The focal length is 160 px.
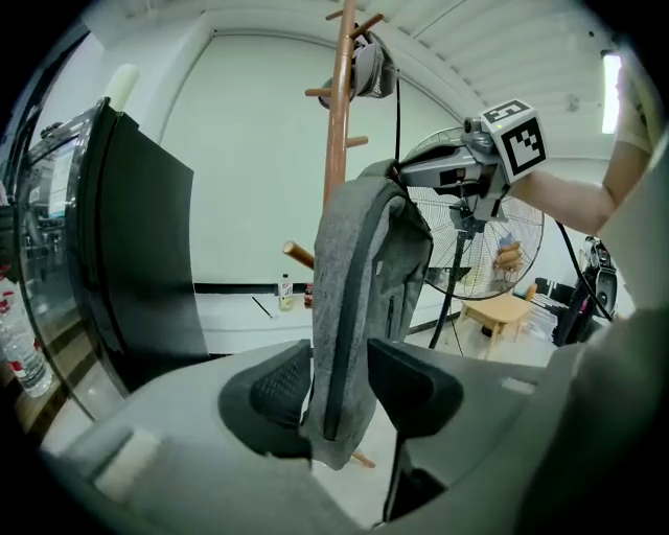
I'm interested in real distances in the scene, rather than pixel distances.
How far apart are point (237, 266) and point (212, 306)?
11.84 inches

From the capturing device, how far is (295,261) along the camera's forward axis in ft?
3.316

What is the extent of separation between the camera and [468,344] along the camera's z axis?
3.795ft

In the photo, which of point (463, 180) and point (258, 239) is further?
point (258, 239)

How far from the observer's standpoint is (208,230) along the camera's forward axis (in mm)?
793

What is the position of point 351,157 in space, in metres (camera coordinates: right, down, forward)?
(0.107, -0.752, 0.972)

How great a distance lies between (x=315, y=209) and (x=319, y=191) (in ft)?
0.393

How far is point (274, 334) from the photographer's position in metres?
0.870

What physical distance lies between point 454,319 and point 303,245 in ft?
5.952

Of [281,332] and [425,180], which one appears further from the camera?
[281,332]

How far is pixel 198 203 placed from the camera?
2.410 ft

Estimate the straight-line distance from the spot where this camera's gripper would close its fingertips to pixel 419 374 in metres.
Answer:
0.065

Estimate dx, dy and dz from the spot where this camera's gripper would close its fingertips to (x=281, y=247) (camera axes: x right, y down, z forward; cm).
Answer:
(-35.3, -16.6, 85.1)

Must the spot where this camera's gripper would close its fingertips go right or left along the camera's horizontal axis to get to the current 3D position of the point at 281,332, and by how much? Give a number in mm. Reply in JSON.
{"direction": "left", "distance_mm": 338}

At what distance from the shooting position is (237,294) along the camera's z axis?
1003mm

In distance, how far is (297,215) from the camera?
3.110ft

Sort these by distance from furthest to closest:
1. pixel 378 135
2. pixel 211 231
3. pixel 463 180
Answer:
pixel 378 135, pixel 211 231, pixel 463 180

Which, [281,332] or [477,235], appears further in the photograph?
[281,332]

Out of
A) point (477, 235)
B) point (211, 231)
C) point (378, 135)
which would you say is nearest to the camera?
point (477, 235)

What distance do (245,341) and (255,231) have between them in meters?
0.671

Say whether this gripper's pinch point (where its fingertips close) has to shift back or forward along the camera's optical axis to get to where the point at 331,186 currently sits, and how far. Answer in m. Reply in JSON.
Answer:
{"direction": "forward", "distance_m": 0.113}

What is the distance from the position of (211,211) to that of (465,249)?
139.7 centimetres

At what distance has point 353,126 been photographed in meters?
0.923

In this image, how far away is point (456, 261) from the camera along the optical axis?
0.670 meters

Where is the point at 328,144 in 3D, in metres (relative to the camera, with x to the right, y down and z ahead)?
(-0.012, -0.190, 0.213)

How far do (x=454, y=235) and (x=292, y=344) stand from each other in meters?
0.847

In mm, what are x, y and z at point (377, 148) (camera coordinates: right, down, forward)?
(315, -884, 1020)
